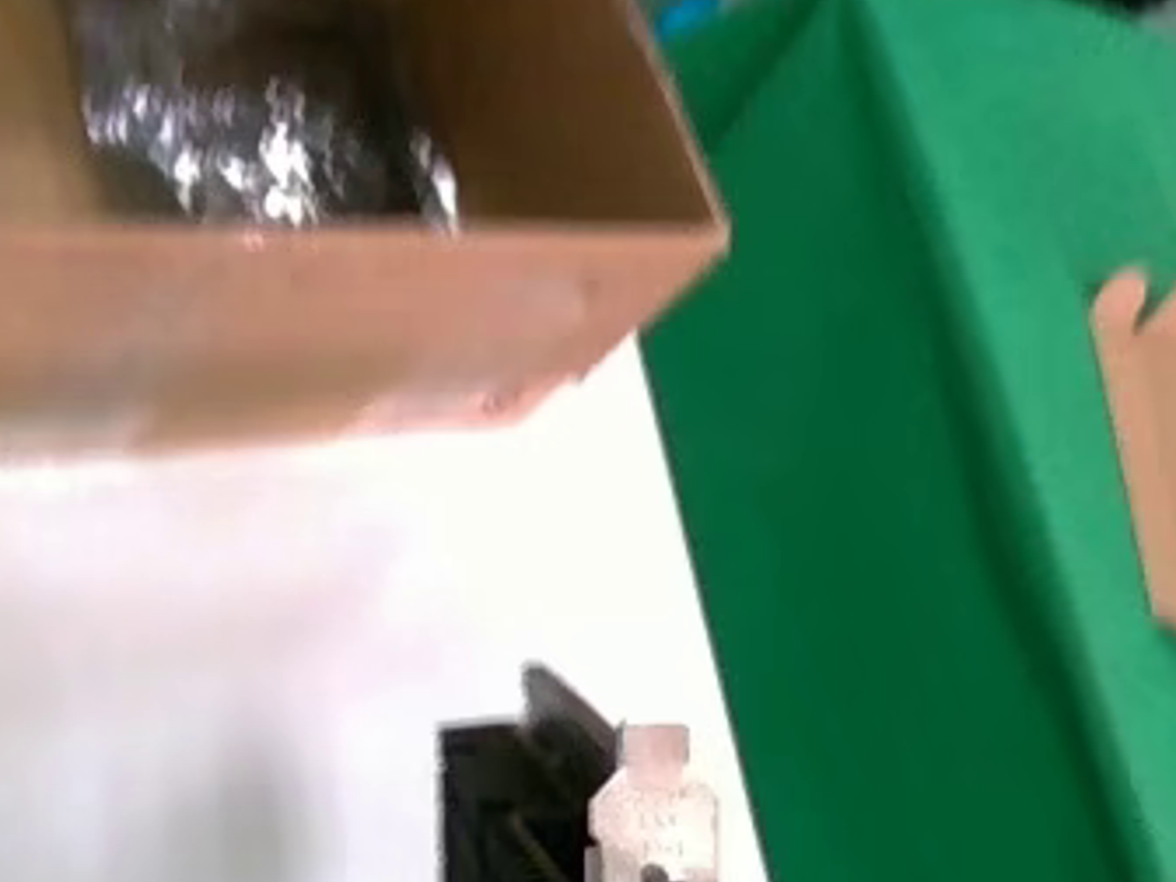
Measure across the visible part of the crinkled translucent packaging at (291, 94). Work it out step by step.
Actual size ≈ 15.3 cm
Edge pixels: (78, 71), (409, 108)
Size in pixels = sqrt((409 - 78)^2 + (108 - 71)^2) = 333 px
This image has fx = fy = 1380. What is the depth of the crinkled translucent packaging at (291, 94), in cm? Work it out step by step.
Depth = focal length * actual size / size in pixels = 1380 * 15.3 / 333 = 63.4 cm
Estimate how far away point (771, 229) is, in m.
1.04
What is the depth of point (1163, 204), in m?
1.10
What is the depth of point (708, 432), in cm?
107.4
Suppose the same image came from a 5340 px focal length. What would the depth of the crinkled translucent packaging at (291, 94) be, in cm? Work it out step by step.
Depth = focal length * actual size / size in pixels = 5340 * 15.3 / 333 = 245.4 cm
